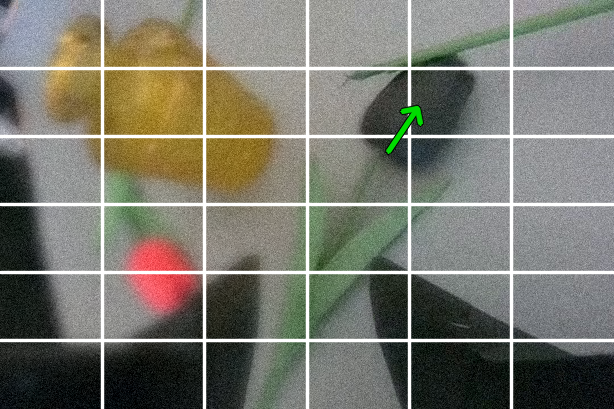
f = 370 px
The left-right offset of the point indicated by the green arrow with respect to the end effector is four centimetres right.
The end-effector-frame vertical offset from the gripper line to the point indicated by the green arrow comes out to four centimetres up.
